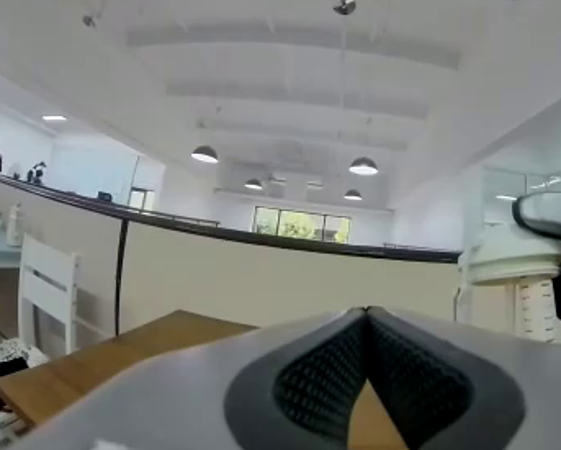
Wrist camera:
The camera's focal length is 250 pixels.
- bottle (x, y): (516, 275)
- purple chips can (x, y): Not in this picture.
